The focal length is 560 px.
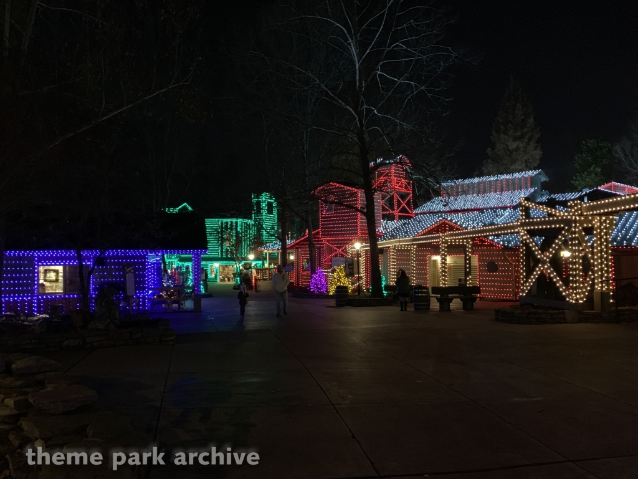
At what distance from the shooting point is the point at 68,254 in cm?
1950

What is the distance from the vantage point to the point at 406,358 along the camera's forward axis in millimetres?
9562

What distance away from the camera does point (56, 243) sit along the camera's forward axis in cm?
1686

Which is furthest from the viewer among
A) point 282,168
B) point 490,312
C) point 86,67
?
point 282,168

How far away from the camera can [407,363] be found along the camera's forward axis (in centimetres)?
911

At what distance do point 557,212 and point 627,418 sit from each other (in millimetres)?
10120

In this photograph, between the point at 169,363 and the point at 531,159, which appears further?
the point at 531,159

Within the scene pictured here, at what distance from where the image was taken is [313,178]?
35250 millimetres

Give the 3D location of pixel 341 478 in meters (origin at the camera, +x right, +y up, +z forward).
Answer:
(0.18, -1.93, 4.53)

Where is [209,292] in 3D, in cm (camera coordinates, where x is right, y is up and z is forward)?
(-662, -321, 3369)

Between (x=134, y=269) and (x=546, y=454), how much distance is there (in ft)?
59.2

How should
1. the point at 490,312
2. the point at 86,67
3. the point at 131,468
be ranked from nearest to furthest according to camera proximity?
the point at 131,468
the point at 86,67
the point at 490,312

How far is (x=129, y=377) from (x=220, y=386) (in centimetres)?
155

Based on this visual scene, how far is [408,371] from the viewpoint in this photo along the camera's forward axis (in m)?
8.50

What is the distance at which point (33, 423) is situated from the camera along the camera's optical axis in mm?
5168

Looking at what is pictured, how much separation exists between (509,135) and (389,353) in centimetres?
5690

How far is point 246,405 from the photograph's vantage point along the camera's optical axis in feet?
21.5

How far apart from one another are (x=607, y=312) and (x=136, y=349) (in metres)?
11.2

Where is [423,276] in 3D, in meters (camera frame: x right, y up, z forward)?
(5.35, -1.90, 28.70)

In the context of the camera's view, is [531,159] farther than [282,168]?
Yes

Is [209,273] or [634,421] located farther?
[209,273]

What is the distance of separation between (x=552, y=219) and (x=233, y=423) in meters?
12.2

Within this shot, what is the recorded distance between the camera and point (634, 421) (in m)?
5.89
